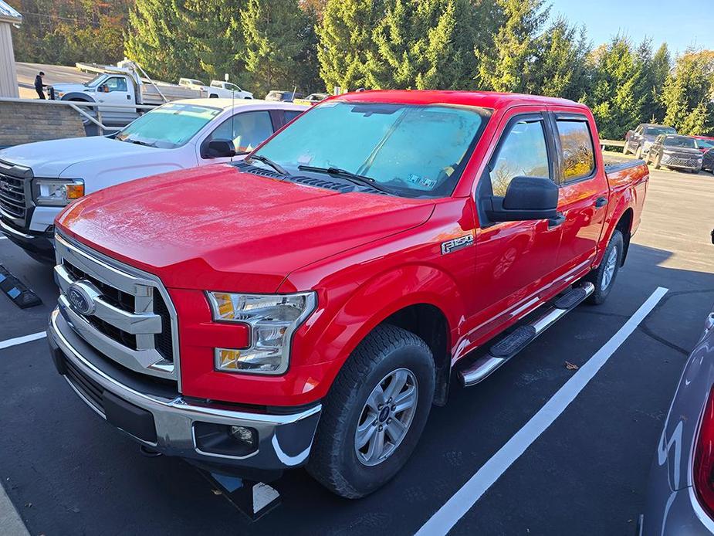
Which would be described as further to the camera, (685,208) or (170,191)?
(685,208)

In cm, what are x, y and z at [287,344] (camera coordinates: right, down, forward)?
(-27, 30, 198)

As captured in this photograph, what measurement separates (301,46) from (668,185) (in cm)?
3436

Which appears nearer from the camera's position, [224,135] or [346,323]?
[346,323]

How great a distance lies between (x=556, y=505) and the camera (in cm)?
272

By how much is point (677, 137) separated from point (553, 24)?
58.3ft

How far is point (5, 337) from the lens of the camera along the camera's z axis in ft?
13.6

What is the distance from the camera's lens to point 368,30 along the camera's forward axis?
131ft

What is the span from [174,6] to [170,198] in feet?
161

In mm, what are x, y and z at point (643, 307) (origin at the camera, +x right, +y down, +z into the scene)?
(3256, 452, 5797)

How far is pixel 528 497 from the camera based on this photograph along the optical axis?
2.76m

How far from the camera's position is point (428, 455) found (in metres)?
3.04

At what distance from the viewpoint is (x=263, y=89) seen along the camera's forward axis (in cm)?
4525

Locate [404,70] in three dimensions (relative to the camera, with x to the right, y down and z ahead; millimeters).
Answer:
(3553, -14640, 37844)

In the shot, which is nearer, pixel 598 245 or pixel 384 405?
pixel 384 405

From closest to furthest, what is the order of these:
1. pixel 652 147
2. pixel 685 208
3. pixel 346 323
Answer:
pixel 346 323
pixel 685 208
pixel 652 147

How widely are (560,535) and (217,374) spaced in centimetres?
187

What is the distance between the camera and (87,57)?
55500mm

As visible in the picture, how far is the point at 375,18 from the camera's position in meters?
39.9

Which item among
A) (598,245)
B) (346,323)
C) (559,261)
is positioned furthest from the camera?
(598,245)

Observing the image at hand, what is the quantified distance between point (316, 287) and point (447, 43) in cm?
3928

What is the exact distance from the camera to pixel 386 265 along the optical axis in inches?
90.6

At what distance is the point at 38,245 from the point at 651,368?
5560 mm
